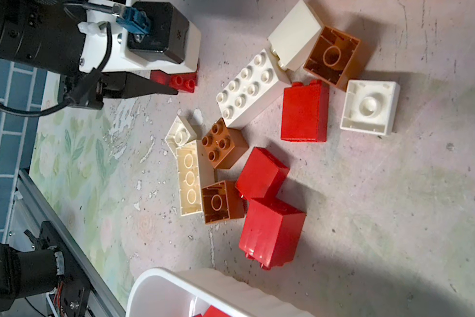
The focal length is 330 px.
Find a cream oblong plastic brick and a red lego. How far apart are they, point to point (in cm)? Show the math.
Cream oblong plastic brick: pixel (244, 98), depth ≈ 28.1 cm
Red lego: pixel (305, 108), depth ≈ 24.3 cm
Difference across the image ≈ 4.8 cm
Depth difference = 28.1 - 24.3 = 3.8 cm
Distance = sqrt(difference across the image^2 + depth difference^2) = sqrt(4.8^2 + 3.8^2) = 6.1 cm
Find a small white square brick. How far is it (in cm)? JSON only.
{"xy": [292, 39], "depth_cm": 25.7}
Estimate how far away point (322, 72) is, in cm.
23.6
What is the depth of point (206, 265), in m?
0.32
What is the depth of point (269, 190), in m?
0.26
